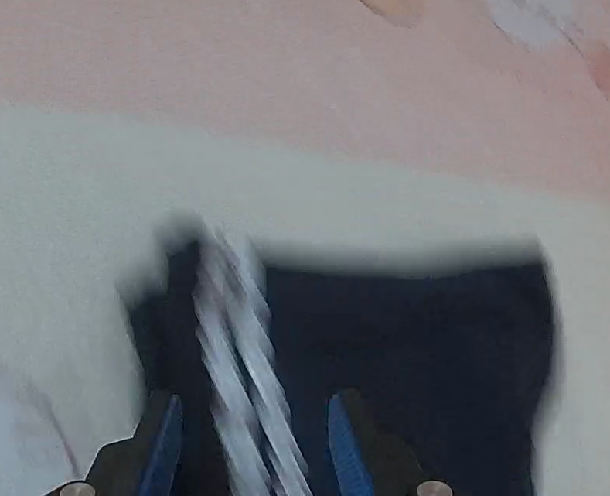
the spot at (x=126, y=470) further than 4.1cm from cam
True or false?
True.

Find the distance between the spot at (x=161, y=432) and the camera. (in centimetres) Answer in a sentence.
From the viewpoint of this photo, the spot at (x=161, y=432) is 9.6cm away.

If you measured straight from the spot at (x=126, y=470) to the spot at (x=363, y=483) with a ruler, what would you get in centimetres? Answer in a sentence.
The real-world distance between the spot at (x=126, y=470) and the spot at (x=363, y=483) is approximately 4.7cm.

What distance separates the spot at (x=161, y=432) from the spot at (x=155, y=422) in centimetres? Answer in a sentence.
Measured in 3D, the distance from the spot at (x=161, y=432) to the spot at (x=155, y=422) is 0.4cm.

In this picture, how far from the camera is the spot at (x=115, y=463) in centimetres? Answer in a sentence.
The spot at (x=115, y=463) lies at roughly 8.3cm from the camera.

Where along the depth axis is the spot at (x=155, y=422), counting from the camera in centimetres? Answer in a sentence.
The range from the camera to the spot at (x=155, y=422) is 9.8cm.

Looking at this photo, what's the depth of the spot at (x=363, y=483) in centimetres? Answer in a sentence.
The spot at (x=363, y=483) sits 8.5cm from the camera.

